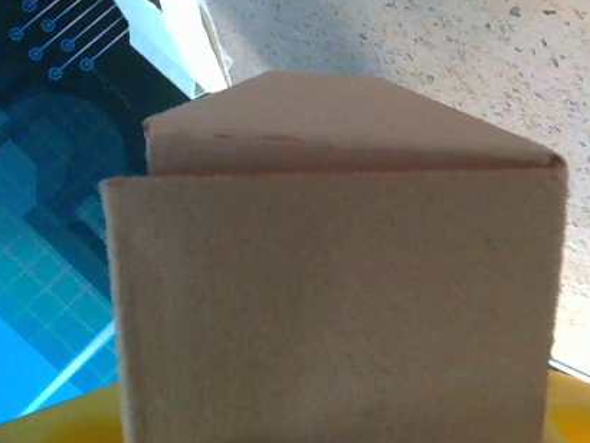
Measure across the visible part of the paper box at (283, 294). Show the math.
True size ≈ 4.2 cm
Edge pixels: (114, 294), (556, 294)
Size in the image = 556 − 114 = 442 px
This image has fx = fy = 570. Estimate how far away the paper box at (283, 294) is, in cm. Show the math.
Depth = focal length × true size ÷ size in the image = 570 × 4.2 ÷ 442 = 5.4 cm
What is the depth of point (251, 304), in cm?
5.2
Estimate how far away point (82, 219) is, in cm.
76.9
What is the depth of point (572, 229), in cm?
22.9
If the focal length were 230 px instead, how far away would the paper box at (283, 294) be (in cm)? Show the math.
Depth = focal length × true size ÷ size in the image = 230 × 4.2 ÷ 442 = 2.2 cm
